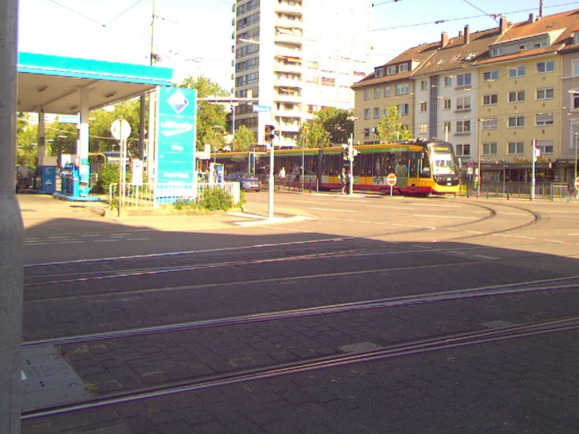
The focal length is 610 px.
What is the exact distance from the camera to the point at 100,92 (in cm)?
2830

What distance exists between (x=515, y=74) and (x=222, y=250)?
65.9m

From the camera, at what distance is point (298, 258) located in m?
9.24

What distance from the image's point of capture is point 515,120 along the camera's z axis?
226ft

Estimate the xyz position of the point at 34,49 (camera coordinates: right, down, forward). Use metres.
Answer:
(-9.07, -5.71, 20.77)

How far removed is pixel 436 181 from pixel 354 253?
93.1 feet

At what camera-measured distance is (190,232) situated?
13.4 meters

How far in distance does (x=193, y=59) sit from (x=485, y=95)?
48605 millimetres

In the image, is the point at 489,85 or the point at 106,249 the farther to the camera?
the point at 489,85

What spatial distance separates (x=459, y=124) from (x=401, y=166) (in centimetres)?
3962

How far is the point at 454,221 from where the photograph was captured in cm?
1671

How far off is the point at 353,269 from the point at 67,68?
16911 millimetres

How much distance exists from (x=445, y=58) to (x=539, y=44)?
14.1 meters

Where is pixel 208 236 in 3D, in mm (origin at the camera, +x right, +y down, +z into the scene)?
(-1696, 377, 12527)

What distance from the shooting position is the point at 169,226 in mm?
15274

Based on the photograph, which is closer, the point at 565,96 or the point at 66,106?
the point at 66,106

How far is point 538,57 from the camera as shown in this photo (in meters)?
66.0

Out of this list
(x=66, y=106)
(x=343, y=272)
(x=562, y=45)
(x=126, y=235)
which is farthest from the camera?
(x=562, y=45)

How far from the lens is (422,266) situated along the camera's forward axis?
867 cm

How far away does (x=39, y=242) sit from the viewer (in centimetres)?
1100

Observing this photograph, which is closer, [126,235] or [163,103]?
[126,235]

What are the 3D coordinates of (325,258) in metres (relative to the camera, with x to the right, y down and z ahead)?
(0.54, 0.60, 9.36)

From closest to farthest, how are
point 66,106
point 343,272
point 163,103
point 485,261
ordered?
point 343,272
point 485,261
point 163,103
point 66,106
